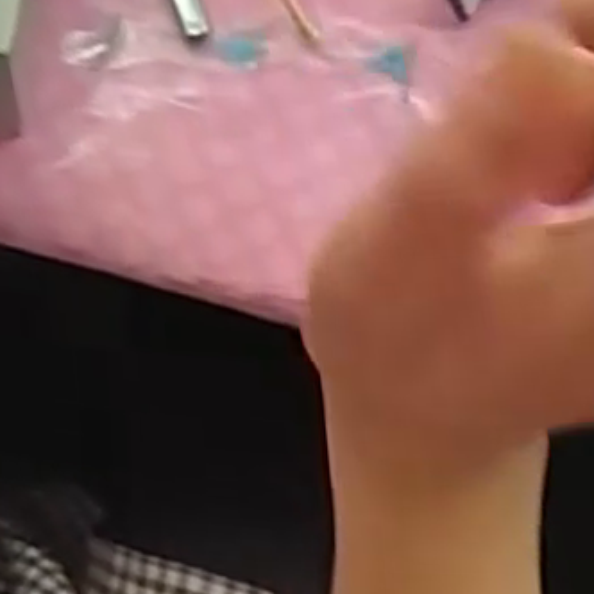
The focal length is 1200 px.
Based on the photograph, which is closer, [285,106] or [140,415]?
[285,106]

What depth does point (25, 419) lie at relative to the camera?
23.40 inches

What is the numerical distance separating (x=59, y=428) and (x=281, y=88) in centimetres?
22.8

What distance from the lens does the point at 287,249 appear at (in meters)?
0.44

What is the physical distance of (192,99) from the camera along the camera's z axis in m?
0.45

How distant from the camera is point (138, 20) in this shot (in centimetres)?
46.3

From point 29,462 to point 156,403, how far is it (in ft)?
0.26

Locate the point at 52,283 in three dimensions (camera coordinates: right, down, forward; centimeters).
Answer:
(-11.3, -0.6, 55.3)

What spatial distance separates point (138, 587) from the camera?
51.6 cm

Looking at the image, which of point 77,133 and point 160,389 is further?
point 160,389

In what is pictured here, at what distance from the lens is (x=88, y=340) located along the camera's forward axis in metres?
0.57

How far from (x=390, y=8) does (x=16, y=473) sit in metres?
0.30

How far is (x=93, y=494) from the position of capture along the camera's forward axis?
23.81 inches

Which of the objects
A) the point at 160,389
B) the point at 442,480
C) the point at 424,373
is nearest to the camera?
the point at 424,373

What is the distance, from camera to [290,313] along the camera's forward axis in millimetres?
441

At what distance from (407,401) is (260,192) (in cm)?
23.1

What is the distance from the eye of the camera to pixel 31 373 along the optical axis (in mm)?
582

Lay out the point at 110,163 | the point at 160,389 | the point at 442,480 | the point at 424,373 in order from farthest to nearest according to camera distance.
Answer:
the point at 160,389
the point at 110,163
the point at 442,480
the point at 424,373

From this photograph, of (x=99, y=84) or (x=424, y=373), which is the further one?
(x=99, y=84)

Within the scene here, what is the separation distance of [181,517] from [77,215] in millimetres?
218

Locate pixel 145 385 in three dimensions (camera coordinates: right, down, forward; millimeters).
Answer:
(-72, 42, 575)

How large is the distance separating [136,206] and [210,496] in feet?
0.68

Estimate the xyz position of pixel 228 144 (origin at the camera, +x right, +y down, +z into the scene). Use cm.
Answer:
(-2.5, -5.6, 44.1)
